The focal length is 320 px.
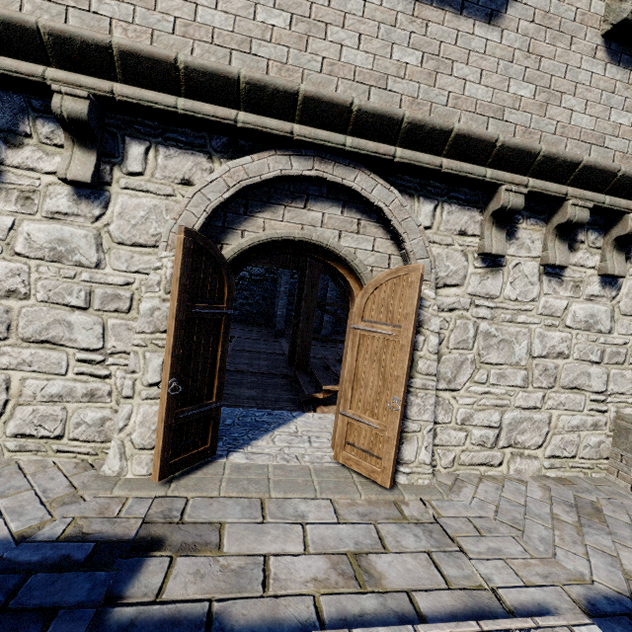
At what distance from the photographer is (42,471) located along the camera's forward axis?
338 centimetres

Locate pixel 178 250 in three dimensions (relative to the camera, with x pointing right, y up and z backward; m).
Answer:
(-1.37, 0.65, -3.15)

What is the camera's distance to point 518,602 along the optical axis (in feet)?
8.29

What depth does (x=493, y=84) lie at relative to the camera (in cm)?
376

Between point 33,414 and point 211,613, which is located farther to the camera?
point 33,414

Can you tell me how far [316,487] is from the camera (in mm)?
3699

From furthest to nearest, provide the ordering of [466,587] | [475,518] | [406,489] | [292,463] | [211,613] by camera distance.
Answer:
[292,463]
[406,489]
[475,518]
[466,587]
[211,613]

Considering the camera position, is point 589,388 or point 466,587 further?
point 589,388

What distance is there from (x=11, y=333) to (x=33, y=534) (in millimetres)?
2056

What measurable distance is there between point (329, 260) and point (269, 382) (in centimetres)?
466

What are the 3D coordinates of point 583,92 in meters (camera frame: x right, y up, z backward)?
(3.35, 2.81, -3.97)

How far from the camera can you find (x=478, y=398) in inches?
177

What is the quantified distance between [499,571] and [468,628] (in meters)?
1.44

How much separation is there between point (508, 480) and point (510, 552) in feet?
5.34

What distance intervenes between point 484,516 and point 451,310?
8.06 feet

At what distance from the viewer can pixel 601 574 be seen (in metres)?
2.94

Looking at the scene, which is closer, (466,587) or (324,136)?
(466,587)

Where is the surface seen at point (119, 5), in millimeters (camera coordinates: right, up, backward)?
(-1885, 2987, -3039)

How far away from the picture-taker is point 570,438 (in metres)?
4.82

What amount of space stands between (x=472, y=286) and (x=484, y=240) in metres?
0.62

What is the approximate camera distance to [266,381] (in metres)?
7.95

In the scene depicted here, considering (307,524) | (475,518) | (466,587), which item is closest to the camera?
(466,587)

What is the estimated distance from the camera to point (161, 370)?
3469 millimetres
